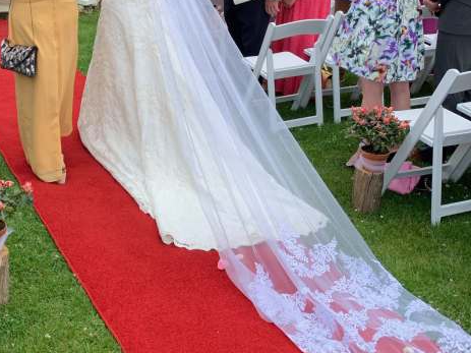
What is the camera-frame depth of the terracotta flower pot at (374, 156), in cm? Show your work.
Opposite edges: (360, 152), (391, 157)
Physical size across the line of sight ≈ 18.8 cm
Size in pixels = √((391 − 360)² + (157 − 152)²) = 31 px
Focal length ≈ 700 px
Depth = focal length × physical size / size in pixels = 700 × 18.8 / 31 = 424.5 cm
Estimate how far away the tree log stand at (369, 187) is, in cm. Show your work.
Opposite edges: (367, 169), (362, 214)
Physical size across the line of sight ≈ 28.0 cm
Size in pixels = √((367 − 362)² + (214 − 169)²) = 45 px
Depth = focal length × physical size / size in pixels = 700 × 28.0 / 45 = 435.6 cm
